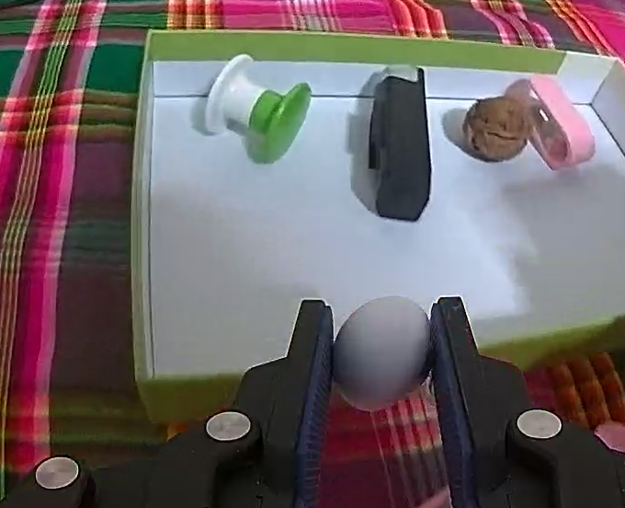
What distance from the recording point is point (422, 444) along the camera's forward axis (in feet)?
0.552

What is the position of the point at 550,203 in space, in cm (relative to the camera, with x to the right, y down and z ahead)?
(10.5, -2.1, 23.5)

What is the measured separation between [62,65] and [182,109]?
69 millimetres

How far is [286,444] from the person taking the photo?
7.8cm

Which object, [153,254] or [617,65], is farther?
[617,65]

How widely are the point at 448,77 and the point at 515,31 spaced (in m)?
0.101

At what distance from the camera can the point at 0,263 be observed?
17.9cm

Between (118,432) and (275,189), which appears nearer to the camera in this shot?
(118,432)

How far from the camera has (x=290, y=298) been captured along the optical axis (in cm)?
19.2

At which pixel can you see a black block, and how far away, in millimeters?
(399, 145), 205 millimeters

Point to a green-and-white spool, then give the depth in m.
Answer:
[256,110], 0.207 m

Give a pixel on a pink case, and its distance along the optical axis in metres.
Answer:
[552, 124], 0.240 metres

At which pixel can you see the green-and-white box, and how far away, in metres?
[160,380], 0.132 metres

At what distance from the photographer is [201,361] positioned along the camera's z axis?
6.83 inches

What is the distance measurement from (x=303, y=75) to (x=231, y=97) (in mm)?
44

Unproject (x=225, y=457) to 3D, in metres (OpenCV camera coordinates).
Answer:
(-0.013, 0.029, 0.076)

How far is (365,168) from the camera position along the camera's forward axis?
9.05 inches

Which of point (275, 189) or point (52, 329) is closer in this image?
point (52, 329)

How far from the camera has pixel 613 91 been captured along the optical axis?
26.5 centimetres

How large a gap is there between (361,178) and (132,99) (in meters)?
0.106

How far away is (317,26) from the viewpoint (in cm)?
28.6
